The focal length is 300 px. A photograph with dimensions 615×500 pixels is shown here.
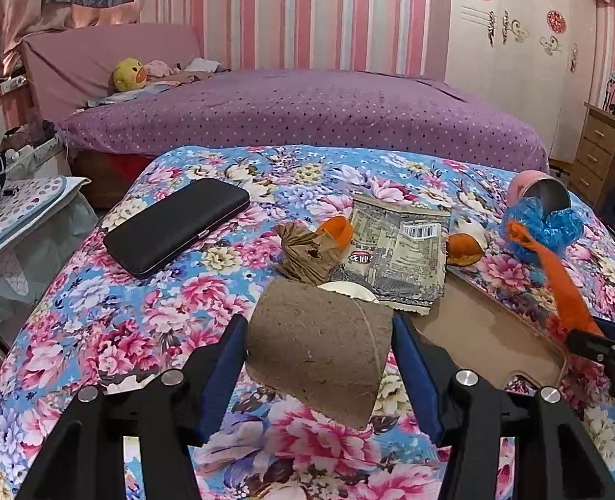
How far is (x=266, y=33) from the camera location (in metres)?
2.293

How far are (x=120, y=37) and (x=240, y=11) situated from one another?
1.310 metres

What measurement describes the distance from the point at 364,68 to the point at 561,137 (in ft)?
6.553

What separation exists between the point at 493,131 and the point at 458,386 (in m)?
1.083

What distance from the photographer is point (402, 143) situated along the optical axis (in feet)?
2.993

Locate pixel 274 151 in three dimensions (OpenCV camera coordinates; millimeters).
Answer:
(-49, -145, 432)

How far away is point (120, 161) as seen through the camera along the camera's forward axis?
1.023m

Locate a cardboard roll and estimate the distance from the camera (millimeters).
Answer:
(319,349), 105 millimeters

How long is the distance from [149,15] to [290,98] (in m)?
1.958

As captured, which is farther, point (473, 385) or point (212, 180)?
point (212, 180)

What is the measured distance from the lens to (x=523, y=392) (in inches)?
5.83

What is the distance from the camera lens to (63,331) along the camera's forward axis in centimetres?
17.5

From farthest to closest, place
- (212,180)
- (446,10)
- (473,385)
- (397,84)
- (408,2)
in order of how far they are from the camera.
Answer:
(408,2) > (446,10) > (397,84) > (212,180) > (473,385)

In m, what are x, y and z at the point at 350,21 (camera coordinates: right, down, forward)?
(0.371, -2.074, 2.164)

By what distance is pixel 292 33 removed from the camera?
7.500 ft

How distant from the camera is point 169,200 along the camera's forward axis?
0.304m

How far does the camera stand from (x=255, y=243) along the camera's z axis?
272mm
